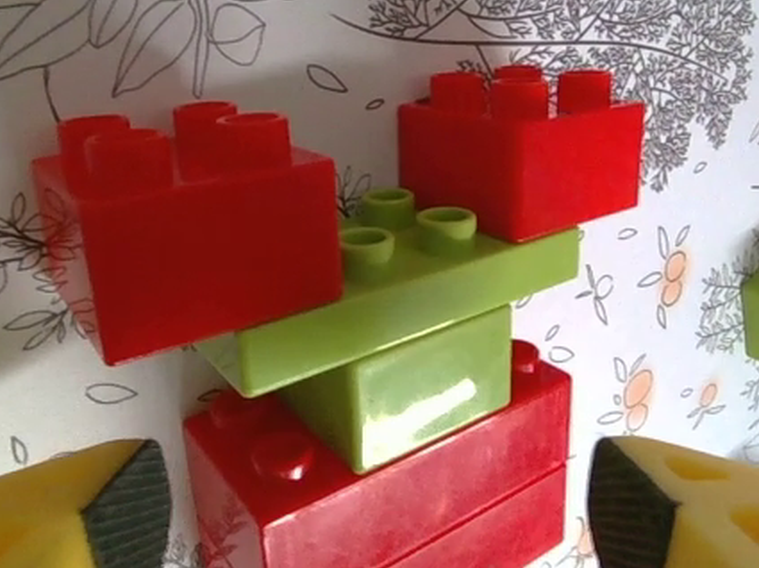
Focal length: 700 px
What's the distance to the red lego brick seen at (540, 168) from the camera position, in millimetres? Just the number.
112
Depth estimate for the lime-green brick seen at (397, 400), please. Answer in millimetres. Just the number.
103
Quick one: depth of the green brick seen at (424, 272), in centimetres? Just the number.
10.1
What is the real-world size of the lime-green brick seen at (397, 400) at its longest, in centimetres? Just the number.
3.4
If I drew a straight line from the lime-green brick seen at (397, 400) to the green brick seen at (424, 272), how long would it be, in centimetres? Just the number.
2.0
